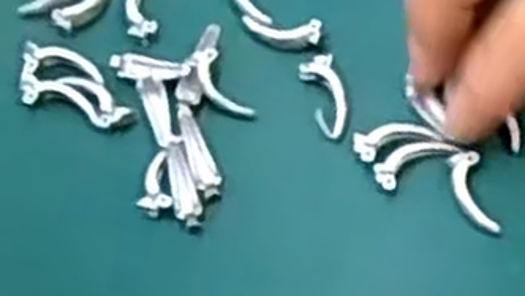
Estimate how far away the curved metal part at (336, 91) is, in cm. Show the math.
Edges: (312, 56), (342, 137)
Actual span ≈ 2.0 cm
Span in the image = √((342 − 312)² + (137 − 56)²) = 86 px
Focal length ≈ 1180 px
Distance from the camera = focal length × actual span / span in the image = 1180 × 2.0 / 86 = 27.4 cm
